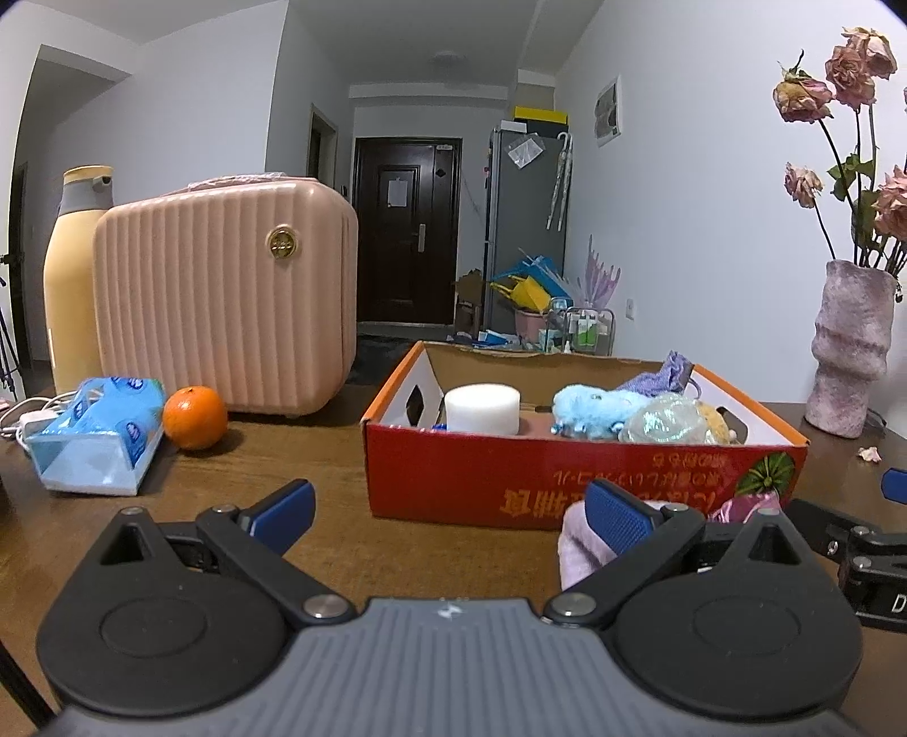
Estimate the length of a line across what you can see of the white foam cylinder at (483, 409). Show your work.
Real size ≈ 5.8 cm
Edge pixels: (444, 407), (520, 411)
Apparent size = √((520 − 444)² + (411 − 407)²) = 76 px
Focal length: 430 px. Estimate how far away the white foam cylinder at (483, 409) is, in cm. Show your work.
Distance from the camera = focal length × real size / apparent size = 430 × 5.8 / 76 = 32.8 cm
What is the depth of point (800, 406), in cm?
52.1
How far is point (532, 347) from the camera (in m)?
2.504
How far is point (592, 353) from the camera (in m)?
1.871
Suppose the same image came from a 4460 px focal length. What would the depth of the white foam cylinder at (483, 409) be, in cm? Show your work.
Distance from the camera = focal length × real size / apparent size = 4460 × 5.8 / 76 = 340.4 cm
